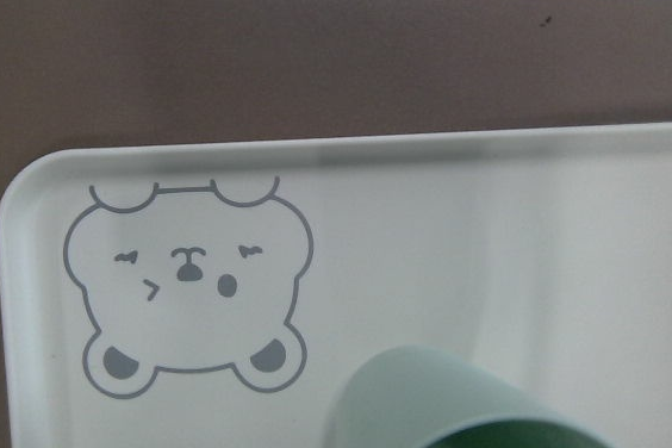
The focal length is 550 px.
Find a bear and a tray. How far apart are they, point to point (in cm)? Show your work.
Bear: at (188, 285), depth ≈ 22.8 cm
Tray: at (51, 409), depth ≈ 23.0 cm
Difference across the image ≈ 7.7 cm
Depth difference = 23.0 - 22.8 = 0.2 cm
Straight-line distance = √(difference across the image² + depth difference²) = √(7.7² + 0.2²) = 7.7 cm
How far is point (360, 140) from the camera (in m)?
0.223
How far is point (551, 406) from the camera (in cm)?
23.1
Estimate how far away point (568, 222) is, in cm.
22.6
